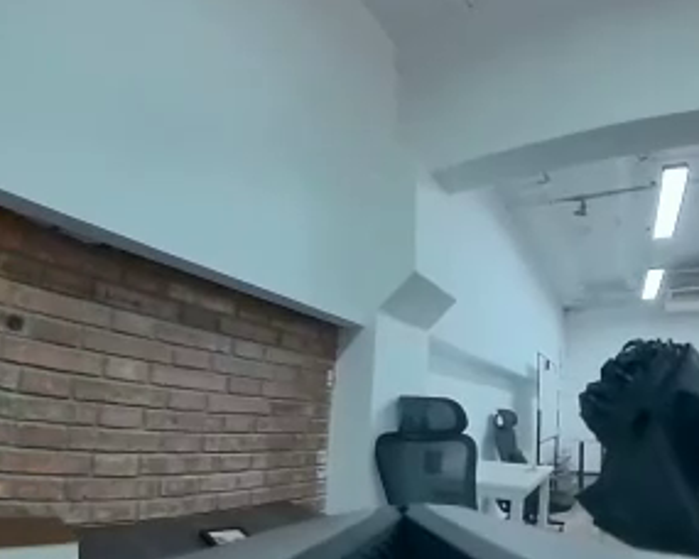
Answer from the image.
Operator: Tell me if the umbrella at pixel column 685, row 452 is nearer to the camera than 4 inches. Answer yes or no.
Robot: No
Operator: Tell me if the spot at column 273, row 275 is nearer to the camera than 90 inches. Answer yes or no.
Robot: Yes
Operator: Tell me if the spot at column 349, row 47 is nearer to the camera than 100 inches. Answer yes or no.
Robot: Yes
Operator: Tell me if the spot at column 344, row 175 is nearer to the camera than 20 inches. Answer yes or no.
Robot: No
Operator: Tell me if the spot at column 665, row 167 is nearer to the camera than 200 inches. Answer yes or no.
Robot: Yes
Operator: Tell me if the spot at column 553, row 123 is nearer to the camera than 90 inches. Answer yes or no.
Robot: Yes
